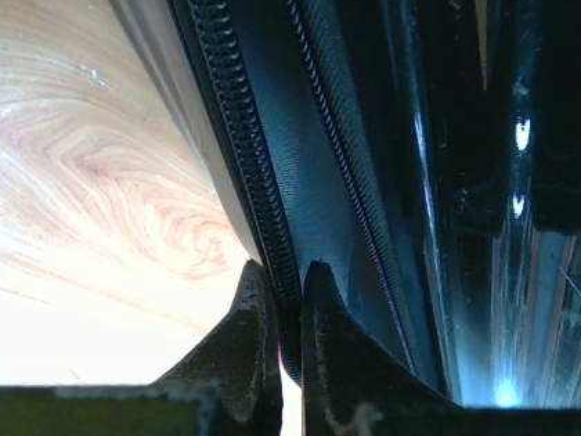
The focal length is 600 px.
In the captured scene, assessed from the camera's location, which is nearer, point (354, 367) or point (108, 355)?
point (354, 367)

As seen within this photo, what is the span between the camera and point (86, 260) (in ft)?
0.76

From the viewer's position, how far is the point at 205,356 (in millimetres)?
89

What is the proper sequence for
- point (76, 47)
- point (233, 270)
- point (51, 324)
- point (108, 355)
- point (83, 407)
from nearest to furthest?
point (83, 407)
point (76, 47)
point (51, 324)
point (108, 355)
point (233, 270)

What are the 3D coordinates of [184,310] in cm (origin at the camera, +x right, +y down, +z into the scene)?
(-5.0, 4.4, 28.3)

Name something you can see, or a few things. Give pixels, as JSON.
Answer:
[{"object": "black zipper strip", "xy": [220, 76]}]

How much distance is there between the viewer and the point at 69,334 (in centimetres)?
24.6

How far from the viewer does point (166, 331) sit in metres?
0.28

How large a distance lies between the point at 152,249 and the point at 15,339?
0.06 meters

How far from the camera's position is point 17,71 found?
0.18m

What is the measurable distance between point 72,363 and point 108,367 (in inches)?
0.77

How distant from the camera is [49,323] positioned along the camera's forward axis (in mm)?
236

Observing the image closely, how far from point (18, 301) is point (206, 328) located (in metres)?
0.10

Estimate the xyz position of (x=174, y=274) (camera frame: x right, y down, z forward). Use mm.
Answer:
(-51, 25, 266)

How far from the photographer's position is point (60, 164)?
7.98 inches

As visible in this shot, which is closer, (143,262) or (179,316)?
(143,262)

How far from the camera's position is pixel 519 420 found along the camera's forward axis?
34mm
